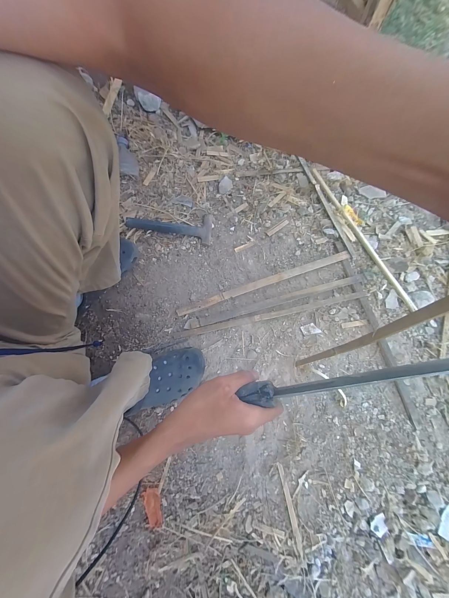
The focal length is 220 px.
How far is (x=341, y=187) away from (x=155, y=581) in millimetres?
1077

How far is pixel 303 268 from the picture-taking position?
0.590 m

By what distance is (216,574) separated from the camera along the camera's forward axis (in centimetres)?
46.3

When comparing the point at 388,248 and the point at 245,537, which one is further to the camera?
the point at 388,248

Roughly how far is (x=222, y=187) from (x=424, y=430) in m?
0.809

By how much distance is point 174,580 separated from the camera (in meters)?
0.463

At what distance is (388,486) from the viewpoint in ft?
1.640

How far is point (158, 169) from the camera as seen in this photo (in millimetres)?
646

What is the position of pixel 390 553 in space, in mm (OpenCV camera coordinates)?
(352, 541, 467)

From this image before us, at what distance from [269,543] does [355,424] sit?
0.312 meters

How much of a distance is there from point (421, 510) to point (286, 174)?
903 mm

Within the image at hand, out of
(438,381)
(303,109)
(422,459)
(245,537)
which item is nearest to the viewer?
(303,109)

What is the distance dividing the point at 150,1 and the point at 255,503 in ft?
2.384

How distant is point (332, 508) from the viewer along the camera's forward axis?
1.589ft

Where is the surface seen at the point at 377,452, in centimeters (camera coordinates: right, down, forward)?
(35.8, 36.0, 51.5)

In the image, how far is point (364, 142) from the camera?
12.6 centimetres

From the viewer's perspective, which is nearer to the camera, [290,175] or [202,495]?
[202,495]

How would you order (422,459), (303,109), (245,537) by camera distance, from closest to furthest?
1. (303,109)
2. (245,537)
3. (422,459)

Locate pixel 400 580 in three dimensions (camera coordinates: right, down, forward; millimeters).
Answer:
(364, 582, 454)

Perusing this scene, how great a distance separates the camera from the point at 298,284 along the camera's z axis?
2.014ft

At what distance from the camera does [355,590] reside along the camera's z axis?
464mm

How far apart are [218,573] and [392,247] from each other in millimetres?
885
